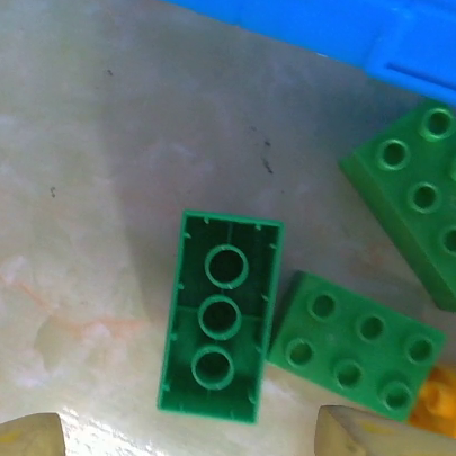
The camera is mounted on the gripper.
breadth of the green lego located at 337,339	3.1 cm
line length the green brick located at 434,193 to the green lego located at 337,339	5.3 cm
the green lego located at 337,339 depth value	13.7 cm
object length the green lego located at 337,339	4.8 cm
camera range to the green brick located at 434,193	13.2 cm
